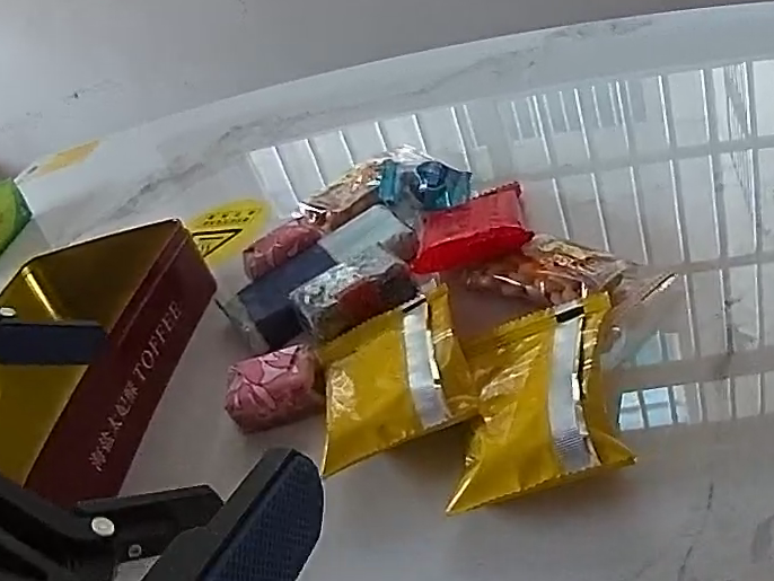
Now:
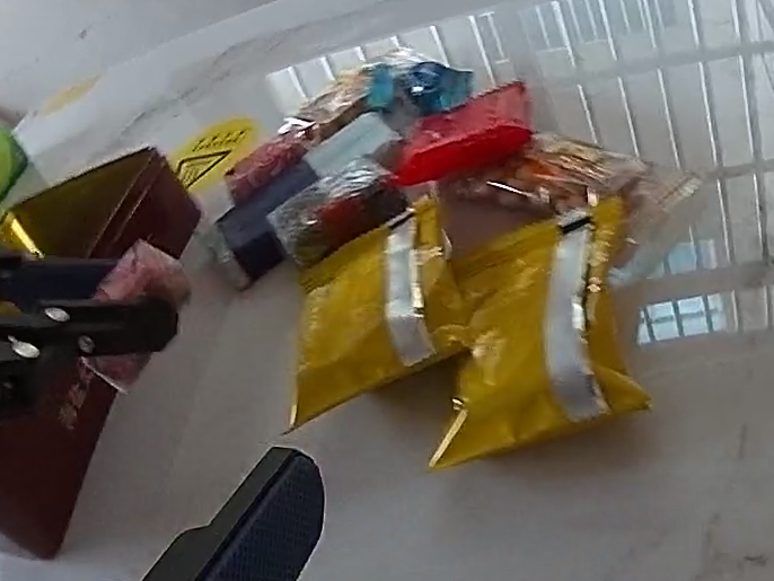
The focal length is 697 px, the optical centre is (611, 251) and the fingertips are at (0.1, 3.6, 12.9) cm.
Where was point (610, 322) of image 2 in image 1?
[601, 396]
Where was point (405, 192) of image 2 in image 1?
[417, 280]
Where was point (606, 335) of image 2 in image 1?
[597, 406]
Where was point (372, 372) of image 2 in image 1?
[396, 432]
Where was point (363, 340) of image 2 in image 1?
[387, 404]
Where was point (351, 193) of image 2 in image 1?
[368, 278]
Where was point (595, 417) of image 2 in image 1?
[589, 471]
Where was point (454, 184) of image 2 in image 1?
[461, 275]
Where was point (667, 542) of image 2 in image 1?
[649, 571]
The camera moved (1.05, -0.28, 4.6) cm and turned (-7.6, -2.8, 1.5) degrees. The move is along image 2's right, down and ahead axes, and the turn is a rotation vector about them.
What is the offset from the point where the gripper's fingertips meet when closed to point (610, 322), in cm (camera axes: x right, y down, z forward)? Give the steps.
Match in image 1: (601, 396)
Lens distortion: small
Without the rotation = (601, 396) rotated by (7.6, 2.8, -1.5) degrees = (638, 301)
Parallax in x = 638 - 610 = 28 px
Pixels from centre = 638 - 611 = 27 px
Depth = (focal length * move right - pixels from centre * move ahead) / parallax = (697 * 1.05 - 27 * 4.6) / 28 = (731.85 - 124.2) / 28 = 607.65 / 28 = 21.7 cm
Right of the camera = (x - centre x) * depth / focal length = (610 - 611) * 21.7 / 697 = 0.0 cm
Down from the camera = (y - centre y) * depth / focal length = (322 - 251) * 21.7 / 697 = 2.2 cm
Offset = (right, down, depth) - fingertips = (0.0, 2.2, 21.7) - (0.1, 3.6, 12.9) = (-0.1, -1.4, 8.8) cm
Would closing now pinch that exact spot? no
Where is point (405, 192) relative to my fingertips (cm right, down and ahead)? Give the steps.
Match in image 1: (417, 280)
Lens distortion: small
Without the rotation = (417, 280) rotated by (7.6, 2.8, -1.5) degrees = (452, 192)
Parallax in x = 452 - 405 = 47 px
Pixels from centre = 452 - 611 = -159 px
Depth = (focal length * move right - pixels from centre * move ahead) / parallax = (697 * 1.05 - (-159) * 4.6) / 47 = (731.85 - (-731.4)) / 47 = 1463.25 / 47 = 31.1 cm
Right of the camera ≈ -9.5 cm
Down from the camera ≈ -2.7 cm
Offset = (right, down, depth) - fingertips = (-9.5, -2.7, 31.1) - (0.1, 3.6, 12.9) = (-9.6, -6.3, 18.2) cm
Would closing now pinch that exact spot? no
